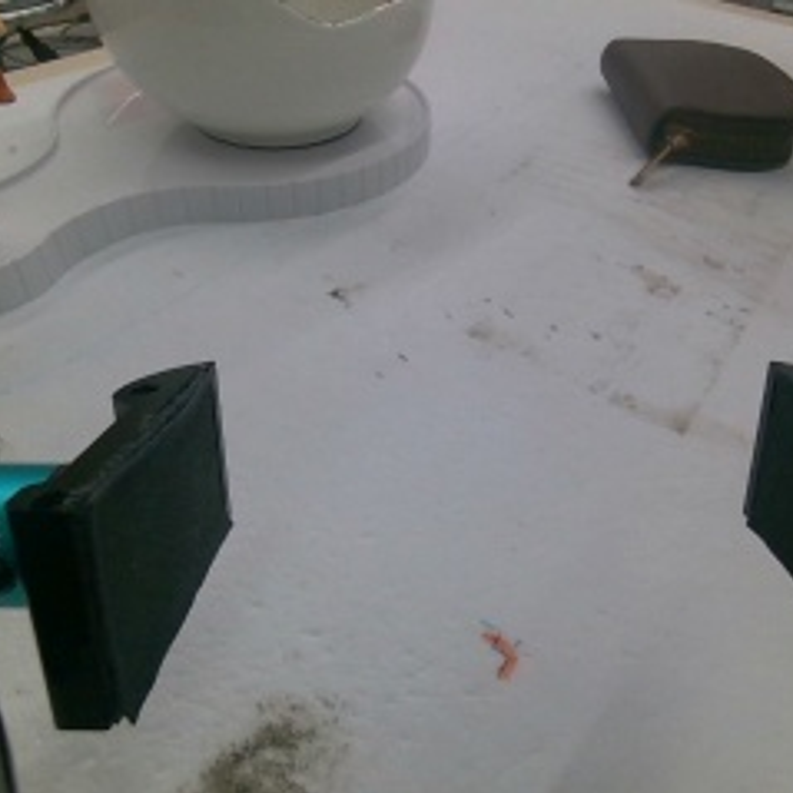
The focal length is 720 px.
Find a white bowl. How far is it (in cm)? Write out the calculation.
Pixel: (270, 71)
Endpoints: (127, 72), (406, 72)
Size in pixels = 406 − 127 = 279 px
Real size ≈ 10.7 cm
Depth = focal length × real size / size in pixels = 720 × 10.7 / 279 = 27.6 cm
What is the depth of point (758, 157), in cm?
33.9
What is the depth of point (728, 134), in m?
0.332
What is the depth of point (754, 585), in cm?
17.1
